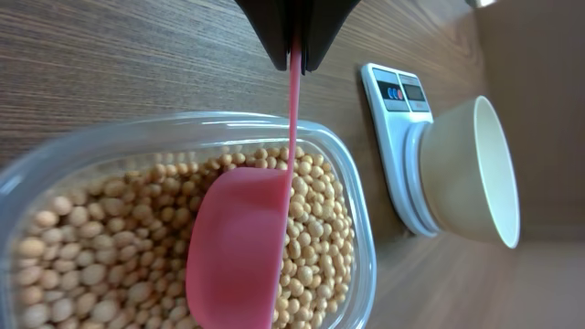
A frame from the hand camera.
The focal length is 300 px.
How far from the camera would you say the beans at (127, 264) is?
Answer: 0.112 meters
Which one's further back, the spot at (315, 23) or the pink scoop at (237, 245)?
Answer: the pink scoop at (237, 245)
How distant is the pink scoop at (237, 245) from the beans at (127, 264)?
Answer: 0.046 meters
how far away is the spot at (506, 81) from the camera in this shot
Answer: 0.942 meters
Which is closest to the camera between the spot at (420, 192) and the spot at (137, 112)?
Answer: the spot at (137, 112)
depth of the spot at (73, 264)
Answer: 0.101 meters
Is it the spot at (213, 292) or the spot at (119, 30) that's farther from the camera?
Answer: the spot at (119, 30)
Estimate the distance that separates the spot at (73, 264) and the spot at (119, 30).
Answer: 0.125 meters
